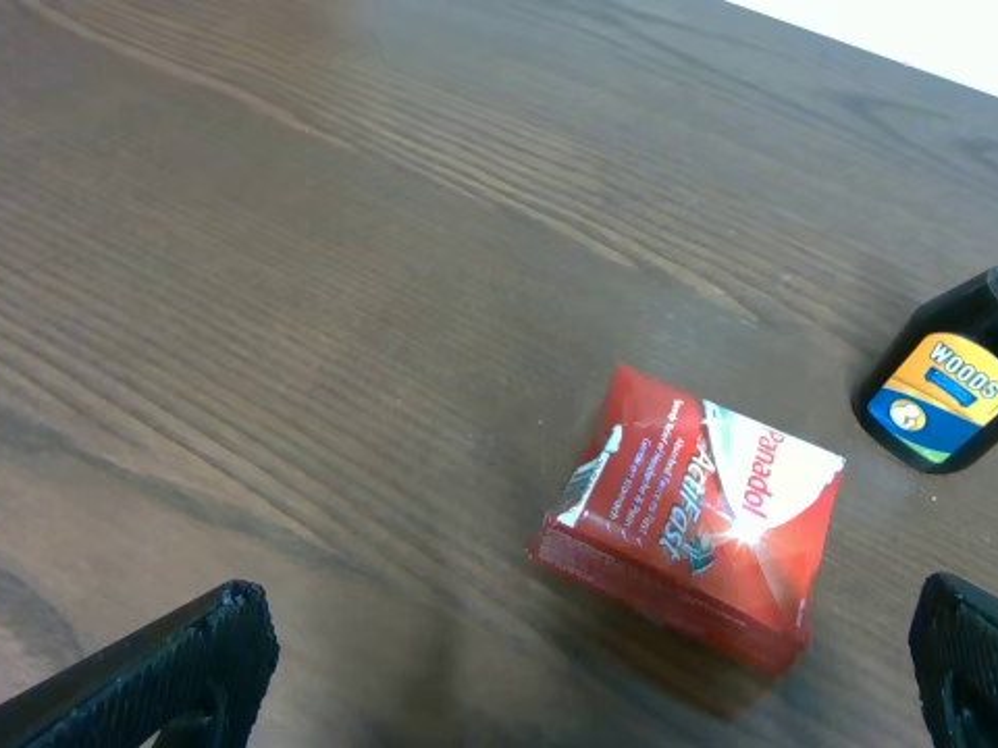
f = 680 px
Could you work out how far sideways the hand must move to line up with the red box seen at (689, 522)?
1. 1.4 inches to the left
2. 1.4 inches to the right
2.
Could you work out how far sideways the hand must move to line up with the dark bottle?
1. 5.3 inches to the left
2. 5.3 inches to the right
2.
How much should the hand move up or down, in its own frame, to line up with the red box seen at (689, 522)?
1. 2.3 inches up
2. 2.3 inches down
2.
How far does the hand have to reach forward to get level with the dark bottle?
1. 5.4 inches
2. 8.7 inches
1.
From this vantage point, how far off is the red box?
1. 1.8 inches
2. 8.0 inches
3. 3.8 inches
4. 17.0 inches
2.
